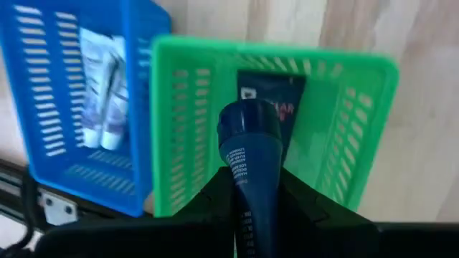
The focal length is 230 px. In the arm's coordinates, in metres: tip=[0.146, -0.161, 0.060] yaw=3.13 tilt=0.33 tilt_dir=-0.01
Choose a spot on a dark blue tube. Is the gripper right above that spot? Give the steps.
Dark blue tube: at (247, 125)
Spot straight below the gripper: (278, 122)
Gap right in the picture: about 0.001 m
Gap up in the picture: about 0.027 m
Picture right, in the arm's axes = (cos(yaw), sin(yaw)) = (cos(3.13), sin(3.13)) = (-1.000, 0.012)
Picture up, in the arm's axes = (-sin(yaw), cos(yaw)) = (-0.012, -1.000)
Move = gap right * picture right + gap up * picture up = 0.001 * (-1.000, 0.012) + 0.027 * (-0.012, -1.000) = (-0.001, -0.027) m
Goal = tip + move = (0.146, -0.161) + (-0.001, -0.027) = (0.145, -0.188) m
Distance to move = sqrt((-0.001)^2 + (-0.027)^2) = 0.027 m
Lined up (within 0.02 m)? 0.027 >= 0.02, so no
